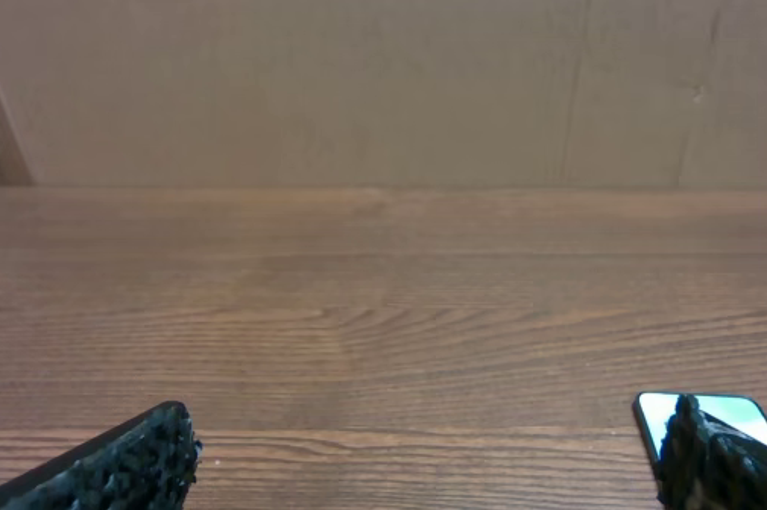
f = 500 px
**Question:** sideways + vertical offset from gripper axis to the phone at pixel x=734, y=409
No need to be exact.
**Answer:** Move 18 cm right and 14 cm down.

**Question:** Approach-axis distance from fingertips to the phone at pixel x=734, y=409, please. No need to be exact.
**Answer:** Still 16 cm.

